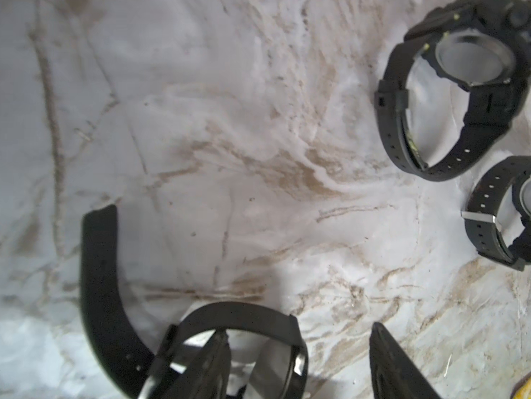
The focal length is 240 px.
the black watch located at (481, 40) target offset from the gripper tips - Right by 88 mm, up by 100 mm and forward by 71 mm
